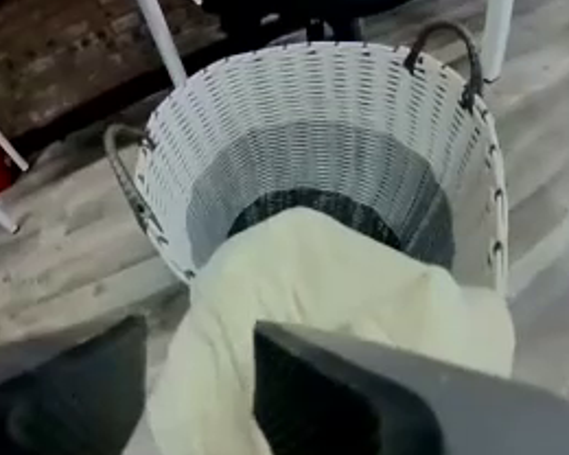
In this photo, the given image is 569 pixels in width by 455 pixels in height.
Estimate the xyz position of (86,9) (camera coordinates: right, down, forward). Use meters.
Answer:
(-0.655, -0.741, 0.835)

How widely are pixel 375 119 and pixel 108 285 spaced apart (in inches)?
25.92

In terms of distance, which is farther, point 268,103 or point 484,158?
point 268,103

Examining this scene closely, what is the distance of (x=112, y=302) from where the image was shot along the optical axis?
675mm

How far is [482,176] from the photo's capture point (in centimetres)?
28.5

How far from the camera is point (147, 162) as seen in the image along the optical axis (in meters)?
0.315

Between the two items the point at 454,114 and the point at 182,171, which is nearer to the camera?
the point at 454,114

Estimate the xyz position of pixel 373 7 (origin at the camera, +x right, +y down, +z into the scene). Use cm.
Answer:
(16.5, -35.4, 48.3)

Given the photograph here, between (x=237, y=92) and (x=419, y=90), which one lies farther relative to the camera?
(x=237, y=92)

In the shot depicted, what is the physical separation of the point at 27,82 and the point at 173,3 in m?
0.642

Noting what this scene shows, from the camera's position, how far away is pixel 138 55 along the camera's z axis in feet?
3.452

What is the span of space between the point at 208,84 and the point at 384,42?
95.5 cm

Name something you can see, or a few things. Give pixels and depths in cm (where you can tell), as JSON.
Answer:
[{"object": "basket", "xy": [397, 121], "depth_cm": 44.5}, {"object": "garment", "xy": [331, 285]}]

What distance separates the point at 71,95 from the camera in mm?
1029

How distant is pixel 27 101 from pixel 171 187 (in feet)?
3.580

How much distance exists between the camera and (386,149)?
492mm

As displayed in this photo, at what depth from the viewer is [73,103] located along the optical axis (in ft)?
3.475

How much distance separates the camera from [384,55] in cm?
39.2
